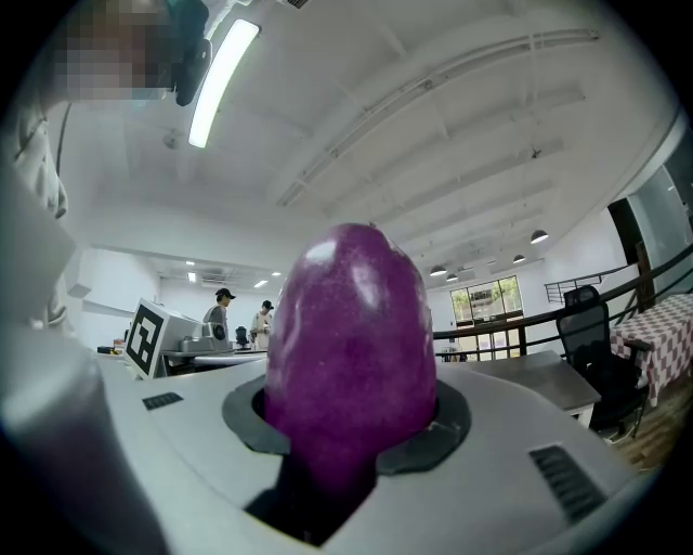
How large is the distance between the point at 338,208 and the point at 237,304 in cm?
586.5

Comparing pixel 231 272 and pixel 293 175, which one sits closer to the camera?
pixel 293 175

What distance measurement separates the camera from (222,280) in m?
5.811

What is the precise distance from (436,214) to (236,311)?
26.812 ft

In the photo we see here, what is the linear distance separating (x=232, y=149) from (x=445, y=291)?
959.6cm

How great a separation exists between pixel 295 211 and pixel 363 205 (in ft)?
5.020

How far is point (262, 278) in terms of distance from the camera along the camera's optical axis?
6228mm

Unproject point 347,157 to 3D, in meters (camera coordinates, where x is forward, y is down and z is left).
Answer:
(2.320, -1.814, 0.019)

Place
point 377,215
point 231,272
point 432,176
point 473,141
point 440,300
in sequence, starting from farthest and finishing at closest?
1. point 440,300
2. point 231,272
3. point 377,215
4. point 432,176
5. point 473,141

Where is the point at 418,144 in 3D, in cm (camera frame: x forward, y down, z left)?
(215.1, -205.1, -114.3)

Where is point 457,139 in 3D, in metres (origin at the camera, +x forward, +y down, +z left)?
(1.875, -2.081, -1.730)

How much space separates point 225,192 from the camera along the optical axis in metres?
2.172

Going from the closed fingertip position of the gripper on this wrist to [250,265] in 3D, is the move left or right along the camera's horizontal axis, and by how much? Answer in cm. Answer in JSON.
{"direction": "left", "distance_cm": 151.7}

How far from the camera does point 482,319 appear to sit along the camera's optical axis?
6.679 m

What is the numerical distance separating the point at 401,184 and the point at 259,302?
7049 millimetres

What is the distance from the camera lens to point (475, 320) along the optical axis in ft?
22.531

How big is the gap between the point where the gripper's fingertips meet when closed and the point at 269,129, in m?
2.551

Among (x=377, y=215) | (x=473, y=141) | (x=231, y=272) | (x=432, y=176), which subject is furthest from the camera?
(x=231, y=272)

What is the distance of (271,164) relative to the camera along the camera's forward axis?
207.9 cm

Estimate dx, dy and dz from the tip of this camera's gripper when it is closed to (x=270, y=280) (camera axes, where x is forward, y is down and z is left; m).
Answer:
(6.103, 0.329, 3.138)

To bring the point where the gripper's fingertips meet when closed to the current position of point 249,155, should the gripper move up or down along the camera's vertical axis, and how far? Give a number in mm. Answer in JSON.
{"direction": "up", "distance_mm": 1702}

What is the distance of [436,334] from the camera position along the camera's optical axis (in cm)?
149.7

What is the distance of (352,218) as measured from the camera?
399.5cm

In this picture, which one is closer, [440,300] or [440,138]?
[440,138]

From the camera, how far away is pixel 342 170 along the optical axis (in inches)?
100.33

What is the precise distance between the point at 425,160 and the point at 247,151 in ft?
9.014
